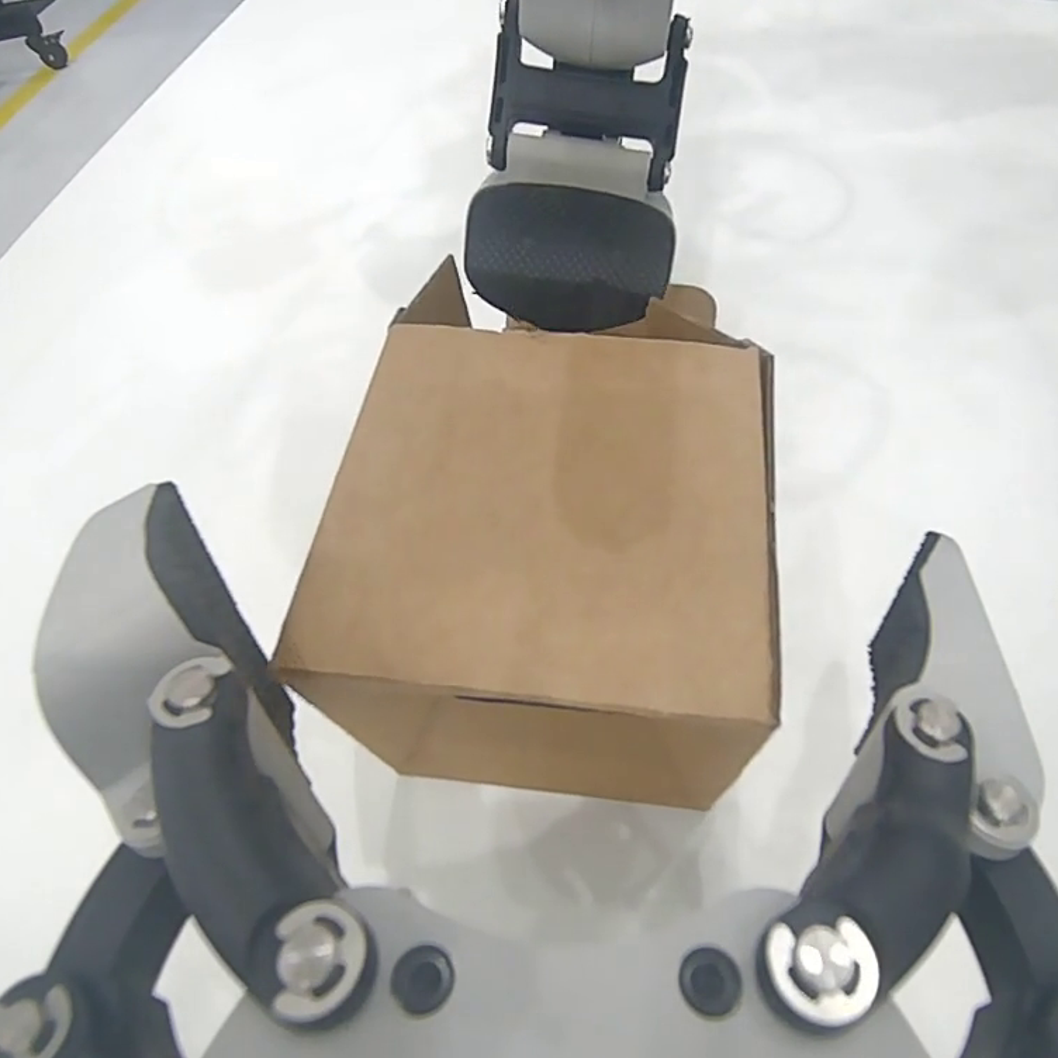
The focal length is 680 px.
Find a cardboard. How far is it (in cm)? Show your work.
Pixel: (538, 590)
Edges: (328, 503), (775, 560)
Span in pixels = sqrt((775 - 328)^2 + (560 - 503)^2) = 451 px
Actual span: about 7.9 cm
Distance = focal length * actual span / span in pixels = 680 * 7.9 / 451 = 11.9 cm
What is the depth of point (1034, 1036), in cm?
6.4
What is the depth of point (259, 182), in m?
0.323
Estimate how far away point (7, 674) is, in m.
0.192
